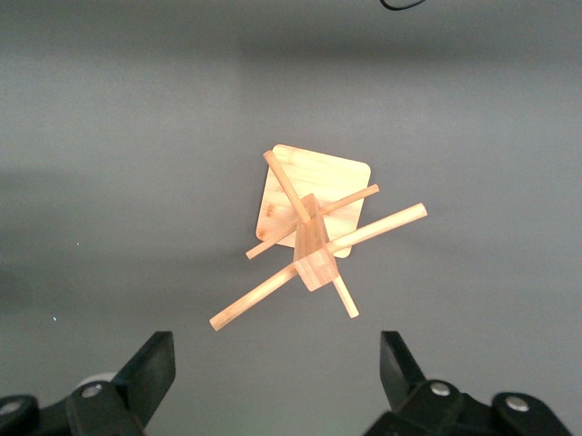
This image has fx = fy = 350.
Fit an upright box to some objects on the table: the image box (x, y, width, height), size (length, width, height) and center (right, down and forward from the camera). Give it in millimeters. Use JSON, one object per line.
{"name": "wooden toy chair", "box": [210, 151, 216, 180], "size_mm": [173, 124, 346], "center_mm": [11, 22, 422]}

